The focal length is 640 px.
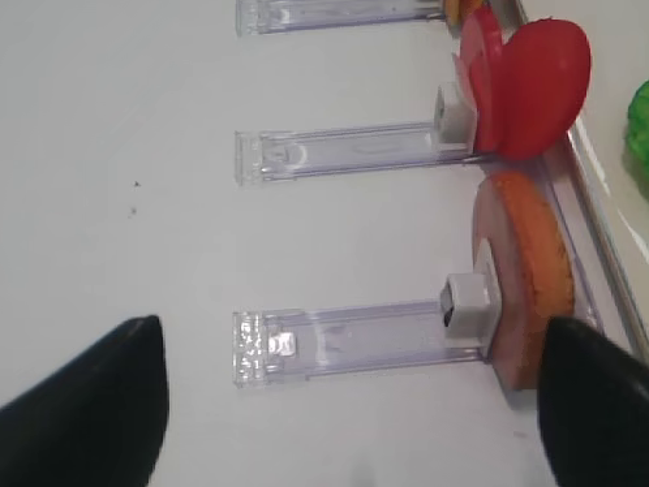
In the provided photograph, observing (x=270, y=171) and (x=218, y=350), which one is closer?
(x=218, y=350)

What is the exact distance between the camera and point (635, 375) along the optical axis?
93mm

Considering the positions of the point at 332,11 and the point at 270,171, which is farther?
the point at 332,11

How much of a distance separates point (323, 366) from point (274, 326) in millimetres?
34

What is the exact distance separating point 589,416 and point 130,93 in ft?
1.292

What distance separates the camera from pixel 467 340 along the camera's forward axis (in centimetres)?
32.1

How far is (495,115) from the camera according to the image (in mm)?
337

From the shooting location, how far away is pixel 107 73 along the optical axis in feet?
1.463

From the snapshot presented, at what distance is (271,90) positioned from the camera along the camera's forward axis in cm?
42.8

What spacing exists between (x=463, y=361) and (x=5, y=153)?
0.310 metres

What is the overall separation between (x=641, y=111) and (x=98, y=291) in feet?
1.082

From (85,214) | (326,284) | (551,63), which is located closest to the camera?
(551,63)

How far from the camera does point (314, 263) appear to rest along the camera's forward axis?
1.172 feet

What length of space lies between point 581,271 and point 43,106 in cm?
35.5

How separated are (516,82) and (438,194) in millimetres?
82

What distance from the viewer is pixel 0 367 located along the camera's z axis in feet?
1.109

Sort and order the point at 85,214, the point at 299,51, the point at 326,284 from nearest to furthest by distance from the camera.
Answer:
the point at 326,284 → the point at 85,214 → the point at 299,51

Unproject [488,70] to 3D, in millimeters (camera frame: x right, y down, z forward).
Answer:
(85, -90, 326)

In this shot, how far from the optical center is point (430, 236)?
0.361 metres

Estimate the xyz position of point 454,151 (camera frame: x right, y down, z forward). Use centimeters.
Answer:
(8.1, -5.7, 39.2)

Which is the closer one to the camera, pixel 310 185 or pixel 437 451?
pixel 437 451

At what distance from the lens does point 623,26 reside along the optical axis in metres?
0.435

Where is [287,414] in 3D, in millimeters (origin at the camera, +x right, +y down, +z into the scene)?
(-18, 82, 315)
